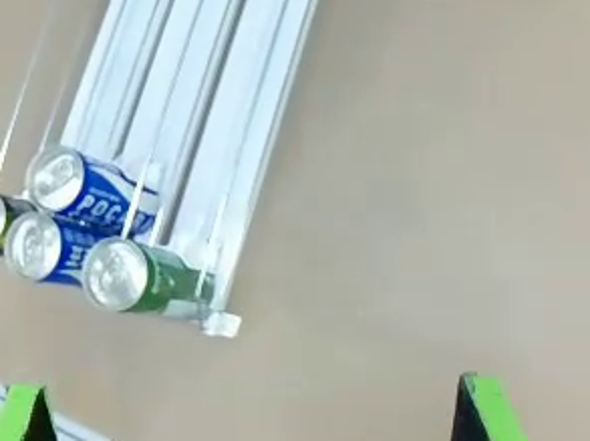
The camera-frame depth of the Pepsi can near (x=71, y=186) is fifty-three centimetres.
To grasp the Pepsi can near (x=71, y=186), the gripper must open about five centimetres.
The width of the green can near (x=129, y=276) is five centimetres.
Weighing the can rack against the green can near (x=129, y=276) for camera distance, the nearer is the green can.
